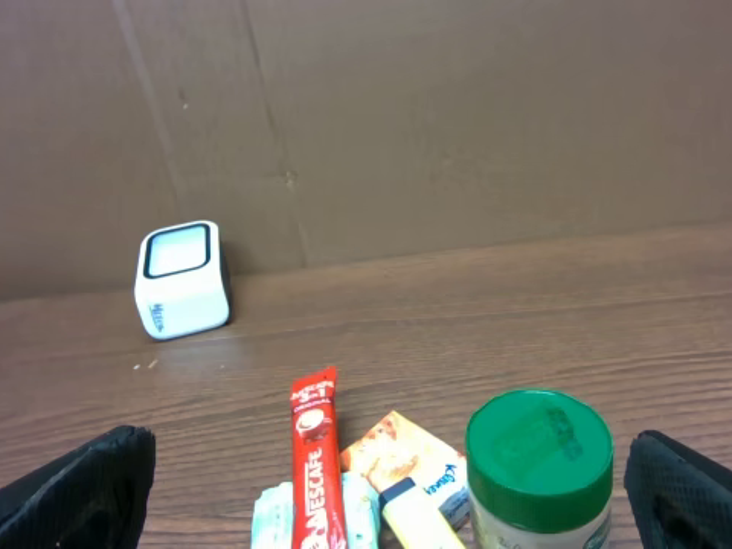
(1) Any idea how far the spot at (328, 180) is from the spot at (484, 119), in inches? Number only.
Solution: 7.7
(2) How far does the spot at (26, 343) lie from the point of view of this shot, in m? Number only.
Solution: 0.596
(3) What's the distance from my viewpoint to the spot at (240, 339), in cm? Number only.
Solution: 51.4
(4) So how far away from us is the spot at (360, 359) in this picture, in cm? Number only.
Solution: 44.3
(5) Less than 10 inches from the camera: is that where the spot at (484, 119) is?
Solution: No.
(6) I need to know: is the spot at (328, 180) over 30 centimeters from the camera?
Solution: Yes.
